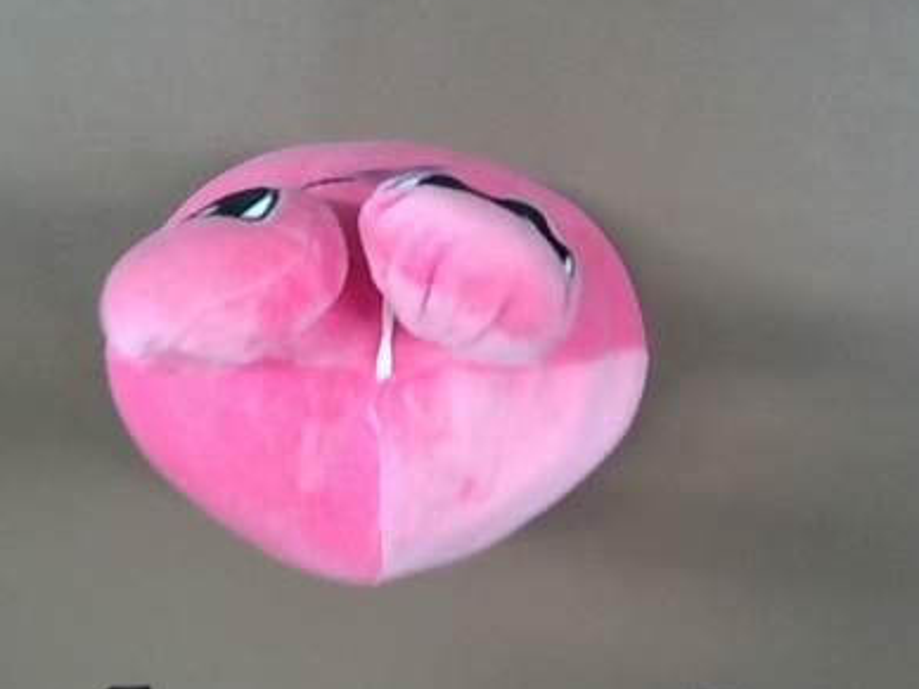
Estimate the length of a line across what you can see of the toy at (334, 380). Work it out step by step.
Real size ≈ 17.6 cm
Edges: (190, 496), (562, 199)
Apparent size = √((562 − 190)² + (496 − 199)²) = 476 px
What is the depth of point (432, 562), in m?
0.30
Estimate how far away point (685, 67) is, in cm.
36.2
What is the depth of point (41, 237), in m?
0.38
